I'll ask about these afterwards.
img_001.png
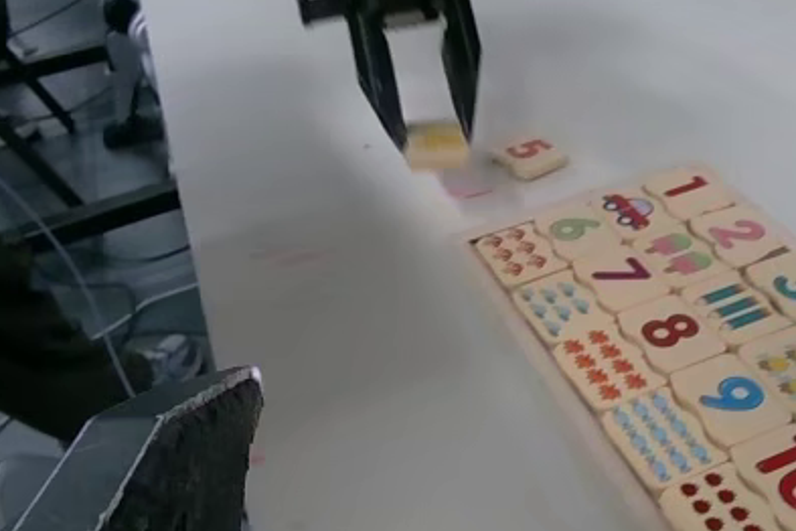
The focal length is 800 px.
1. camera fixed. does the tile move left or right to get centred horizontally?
Left.
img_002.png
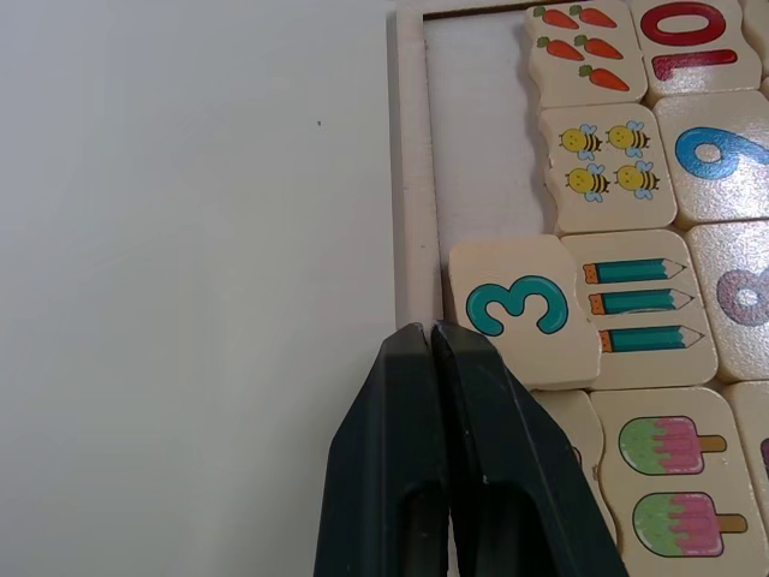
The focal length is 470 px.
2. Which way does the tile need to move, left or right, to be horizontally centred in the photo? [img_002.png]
Left.
